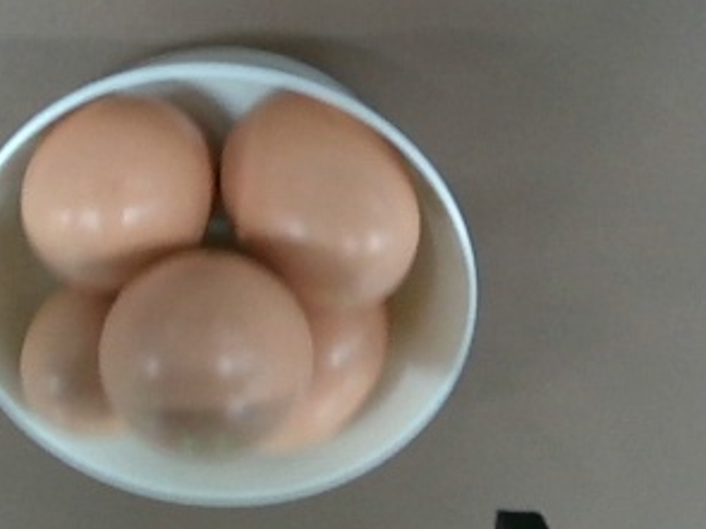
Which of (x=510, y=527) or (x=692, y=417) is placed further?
(x=692, y=417)

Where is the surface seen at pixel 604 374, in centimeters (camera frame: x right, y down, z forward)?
(7.6, 3.3, 29.0)

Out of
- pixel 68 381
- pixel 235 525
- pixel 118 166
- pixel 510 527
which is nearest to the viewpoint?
pixel 510 527

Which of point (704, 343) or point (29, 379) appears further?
point (704, 343)

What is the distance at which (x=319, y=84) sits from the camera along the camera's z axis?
19.4cm

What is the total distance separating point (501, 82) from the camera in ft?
0.779

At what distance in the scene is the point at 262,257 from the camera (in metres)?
0.211

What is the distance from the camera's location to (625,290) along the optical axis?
10.80 inches

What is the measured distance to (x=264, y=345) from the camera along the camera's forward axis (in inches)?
7.72

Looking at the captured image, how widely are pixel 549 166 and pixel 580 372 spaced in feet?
0.235

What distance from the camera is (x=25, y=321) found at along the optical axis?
229 mm

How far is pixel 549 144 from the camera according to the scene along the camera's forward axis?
0.248m

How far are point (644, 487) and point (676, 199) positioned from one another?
0.352 ft

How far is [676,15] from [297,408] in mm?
134

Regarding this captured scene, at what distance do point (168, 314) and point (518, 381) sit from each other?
0.442 ft

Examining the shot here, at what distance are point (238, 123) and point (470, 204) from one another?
73 millimetres

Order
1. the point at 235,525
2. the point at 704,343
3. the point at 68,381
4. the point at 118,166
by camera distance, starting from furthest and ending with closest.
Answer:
1. the point at 235,525
2. the point at 704,343
3. the point at 68,381
4. the point at 118,166

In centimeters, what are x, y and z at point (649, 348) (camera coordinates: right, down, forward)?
(8.8, 2.5, 28.6)

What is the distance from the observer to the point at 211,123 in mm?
221

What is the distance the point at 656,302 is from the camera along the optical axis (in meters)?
0.277

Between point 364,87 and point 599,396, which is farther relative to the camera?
point 599,396

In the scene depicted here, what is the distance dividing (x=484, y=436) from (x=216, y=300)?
0.447 ft

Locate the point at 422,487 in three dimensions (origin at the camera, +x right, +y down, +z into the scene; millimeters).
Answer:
(22, 72, 311)
